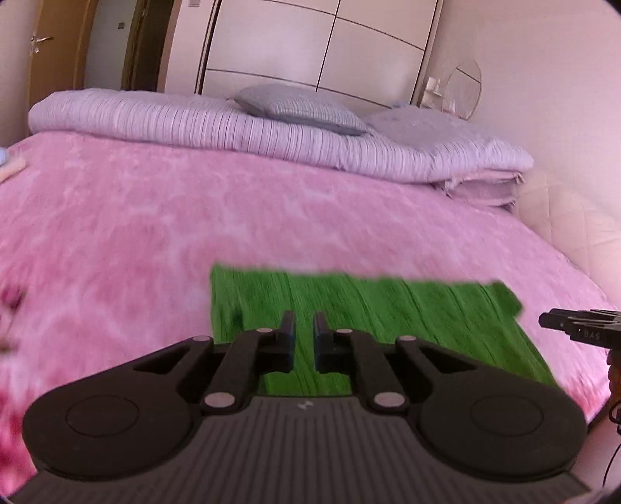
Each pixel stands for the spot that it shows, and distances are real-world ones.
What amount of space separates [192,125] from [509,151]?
114.5 centimetres

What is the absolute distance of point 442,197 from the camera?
36.87 inches

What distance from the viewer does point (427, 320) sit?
11.31 inches

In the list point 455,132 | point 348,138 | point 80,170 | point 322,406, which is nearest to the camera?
point 322,406

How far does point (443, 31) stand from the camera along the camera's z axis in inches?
67.48

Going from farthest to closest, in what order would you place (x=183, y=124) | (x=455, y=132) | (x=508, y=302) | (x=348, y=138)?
(x=455, y=132) → (x=348, y=138) → (x=183, y=124) → (x=508, y=302)

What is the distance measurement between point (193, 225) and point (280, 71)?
1.938 metres

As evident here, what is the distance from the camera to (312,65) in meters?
1.880

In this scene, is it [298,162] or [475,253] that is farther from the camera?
[298,162]

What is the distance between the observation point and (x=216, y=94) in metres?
1.877

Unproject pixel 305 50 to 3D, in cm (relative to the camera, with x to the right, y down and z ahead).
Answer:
(0.1, -148.9, 180.6)

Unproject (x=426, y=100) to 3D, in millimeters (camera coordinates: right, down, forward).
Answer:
(948, -1174, 1933)

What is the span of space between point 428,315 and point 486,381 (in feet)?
0.829

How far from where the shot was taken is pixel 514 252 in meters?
0.685

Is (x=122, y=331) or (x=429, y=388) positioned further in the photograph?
(x=122, y=331)

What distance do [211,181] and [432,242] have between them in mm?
492

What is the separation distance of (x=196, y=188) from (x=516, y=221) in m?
1.168

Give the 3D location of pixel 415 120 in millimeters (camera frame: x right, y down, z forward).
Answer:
(500, -593, 1172)

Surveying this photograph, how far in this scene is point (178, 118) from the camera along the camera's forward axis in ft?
2.314

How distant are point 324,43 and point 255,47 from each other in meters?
0.516

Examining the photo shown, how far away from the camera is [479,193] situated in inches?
39.84

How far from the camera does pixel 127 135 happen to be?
0.695m

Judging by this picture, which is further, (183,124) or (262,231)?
(183,124)
